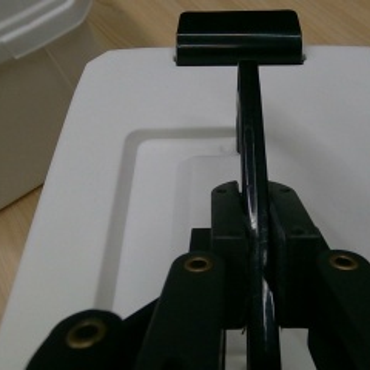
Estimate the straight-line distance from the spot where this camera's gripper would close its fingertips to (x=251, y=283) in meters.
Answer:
0.03

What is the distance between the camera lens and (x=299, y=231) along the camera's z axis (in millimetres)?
73

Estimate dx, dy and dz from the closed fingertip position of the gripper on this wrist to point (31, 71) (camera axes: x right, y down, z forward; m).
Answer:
(-0.110, -0.073, 0.095)

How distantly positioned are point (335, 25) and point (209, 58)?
25.3 cm

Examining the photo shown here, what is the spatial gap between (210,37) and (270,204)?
0.08 m

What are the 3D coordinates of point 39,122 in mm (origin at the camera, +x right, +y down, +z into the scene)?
(-97, -42, 238)

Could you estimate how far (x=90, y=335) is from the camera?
6.0 cm

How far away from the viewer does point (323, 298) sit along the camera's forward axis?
63 millimetres

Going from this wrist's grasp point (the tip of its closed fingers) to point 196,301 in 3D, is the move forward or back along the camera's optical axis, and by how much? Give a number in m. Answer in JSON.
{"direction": "back", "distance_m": 0.052}

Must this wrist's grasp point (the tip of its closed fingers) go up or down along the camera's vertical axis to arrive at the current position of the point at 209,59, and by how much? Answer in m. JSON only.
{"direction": "up", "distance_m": 0.060}

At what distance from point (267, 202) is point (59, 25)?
0.16m

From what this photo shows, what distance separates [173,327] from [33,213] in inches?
10.14

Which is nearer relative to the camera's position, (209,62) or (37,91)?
(209,62)

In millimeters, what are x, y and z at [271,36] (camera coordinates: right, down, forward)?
(35, -60, 131)

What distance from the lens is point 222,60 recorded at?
14.3cm

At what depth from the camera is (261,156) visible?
0.10m

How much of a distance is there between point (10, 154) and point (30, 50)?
8.5cm

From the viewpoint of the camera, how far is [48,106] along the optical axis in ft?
0.76

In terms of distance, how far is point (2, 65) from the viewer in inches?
7.63

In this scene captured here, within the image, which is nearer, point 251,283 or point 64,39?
point 251,283

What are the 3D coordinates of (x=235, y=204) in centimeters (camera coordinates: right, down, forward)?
(1.4, 0.5, 9.2)

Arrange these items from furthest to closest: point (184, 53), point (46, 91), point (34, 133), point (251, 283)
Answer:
point (34, 133) > point (46, 91) > point (184, 53) > point (251, 283)

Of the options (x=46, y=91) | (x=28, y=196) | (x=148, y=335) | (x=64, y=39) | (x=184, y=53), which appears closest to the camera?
(x=148, y=335)

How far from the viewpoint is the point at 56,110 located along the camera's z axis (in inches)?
9.41

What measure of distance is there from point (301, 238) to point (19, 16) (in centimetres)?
18.2

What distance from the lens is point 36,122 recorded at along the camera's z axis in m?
0.24

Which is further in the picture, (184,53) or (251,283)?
(184,53)
